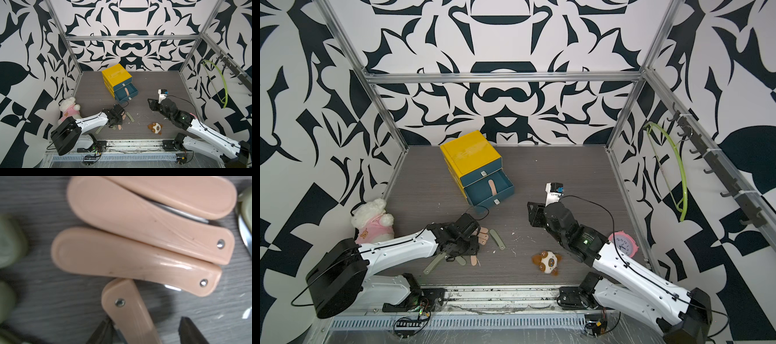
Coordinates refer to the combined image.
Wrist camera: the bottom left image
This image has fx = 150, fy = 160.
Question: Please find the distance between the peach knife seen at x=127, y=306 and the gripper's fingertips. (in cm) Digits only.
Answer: 2.3

